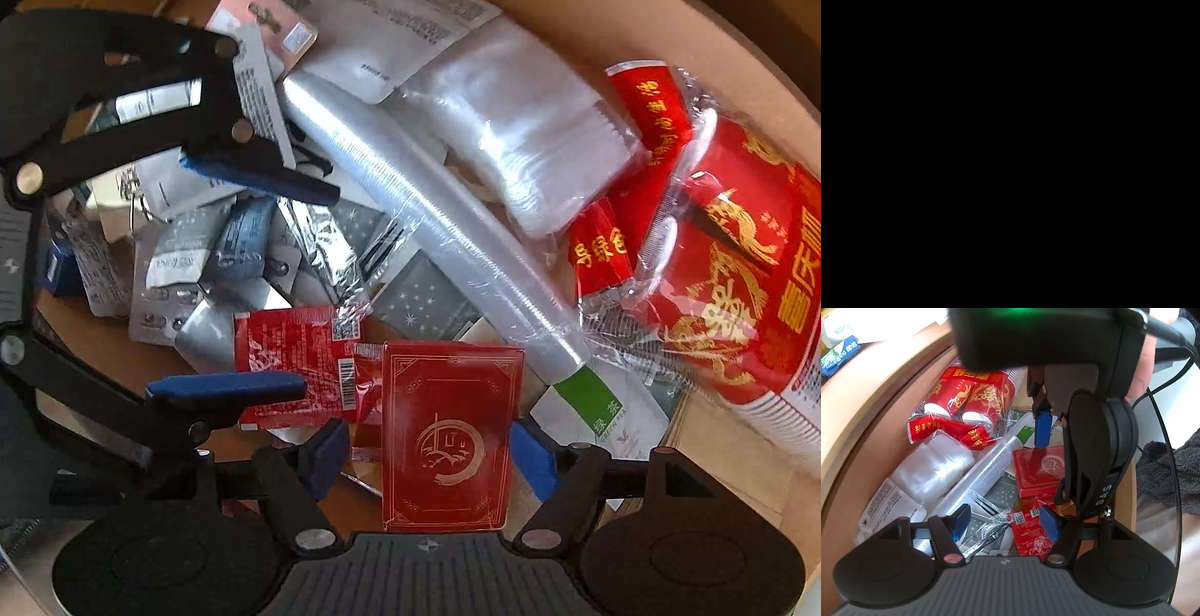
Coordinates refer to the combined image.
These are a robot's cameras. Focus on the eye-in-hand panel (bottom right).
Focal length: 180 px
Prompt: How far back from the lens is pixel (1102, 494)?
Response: 9.1 cm

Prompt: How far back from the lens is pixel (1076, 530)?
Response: 8.2 cm

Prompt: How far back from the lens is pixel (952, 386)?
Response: 25.7 cm

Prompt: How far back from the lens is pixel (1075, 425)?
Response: 9.2 cm

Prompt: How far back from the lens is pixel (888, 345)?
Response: 8.1 cm

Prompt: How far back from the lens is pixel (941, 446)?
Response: 24.9 cm

